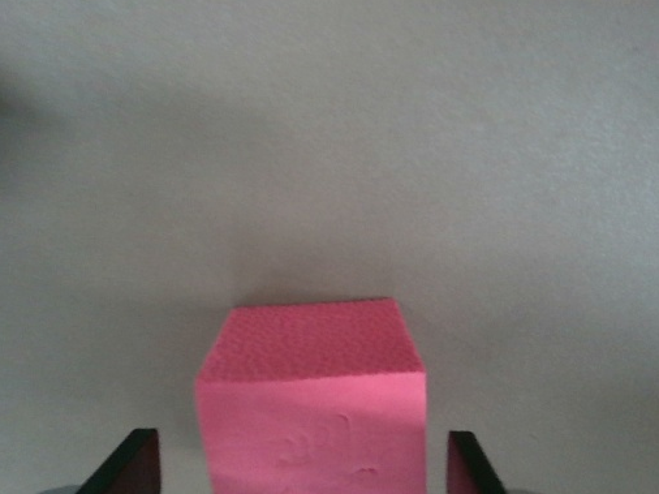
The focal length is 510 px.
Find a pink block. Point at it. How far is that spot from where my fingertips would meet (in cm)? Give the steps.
Where the fingertips would meet: at (303, 461), depth ≈ 16.4 cm
Pink block: at (311, 389), depth ≈ 12.8 cm
Ahead = object depth - fingertip depth = 12.8 - 16.4 = -3.6 cm
Right of the fingertips ≈ 0.5 cm
Down from the fingertips ≈ -3.2 cm
Straight-line distance = √(ahead² + right² + down²) = √((-3.6)² + 0.5² + (-3.2)²) = 4.8 cm
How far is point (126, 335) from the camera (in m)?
0.186
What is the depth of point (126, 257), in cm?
17.9
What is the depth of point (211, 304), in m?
0.184
